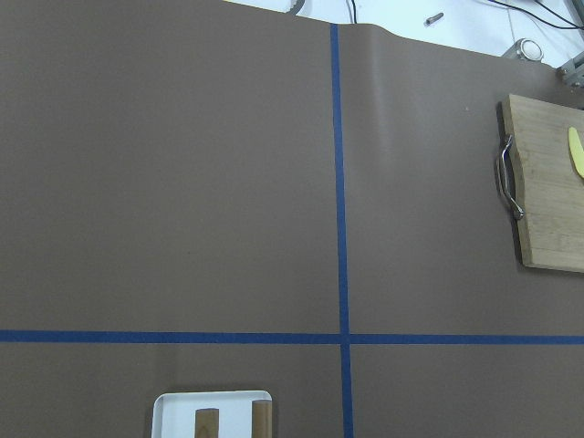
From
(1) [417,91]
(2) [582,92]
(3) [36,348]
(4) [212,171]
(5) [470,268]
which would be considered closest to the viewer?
(3) [36,348]

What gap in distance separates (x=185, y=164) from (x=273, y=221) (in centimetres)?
11.0

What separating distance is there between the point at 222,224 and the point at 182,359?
136 millimetres

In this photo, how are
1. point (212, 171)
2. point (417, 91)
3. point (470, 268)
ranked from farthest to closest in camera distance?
point (417, 91)
point (470, 268)
point (212, 171)

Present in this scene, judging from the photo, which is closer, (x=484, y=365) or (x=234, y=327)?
(x=234, y=327)

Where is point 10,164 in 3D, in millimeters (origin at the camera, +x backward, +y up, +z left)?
(-404, 54, 269)

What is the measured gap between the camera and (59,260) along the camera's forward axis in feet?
1.285

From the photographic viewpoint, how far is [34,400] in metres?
0.356

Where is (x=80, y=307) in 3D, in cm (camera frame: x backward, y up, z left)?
(-38.5, -7.9, 19.2)

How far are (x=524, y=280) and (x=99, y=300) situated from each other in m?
0.480

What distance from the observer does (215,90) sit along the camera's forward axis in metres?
0.483

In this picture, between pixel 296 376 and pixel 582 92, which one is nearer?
pixel 296 376

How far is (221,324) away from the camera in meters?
0.414

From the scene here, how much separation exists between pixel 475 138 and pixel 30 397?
57.2cm

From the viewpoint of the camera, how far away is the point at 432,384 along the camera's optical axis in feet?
1.485

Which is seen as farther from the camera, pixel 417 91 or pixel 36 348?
pixel 417 91

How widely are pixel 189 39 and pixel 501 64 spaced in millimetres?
443

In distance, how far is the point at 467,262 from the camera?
1.663 feet

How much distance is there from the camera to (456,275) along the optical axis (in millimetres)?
498

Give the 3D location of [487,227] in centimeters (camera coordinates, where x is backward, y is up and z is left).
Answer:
(-52.9, -0.8, -24.3)

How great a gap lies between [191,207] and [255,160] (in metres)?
0.090

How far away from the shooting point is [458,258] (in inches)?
19.88

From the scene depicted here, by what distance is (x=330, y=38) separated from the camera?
0.548 meters
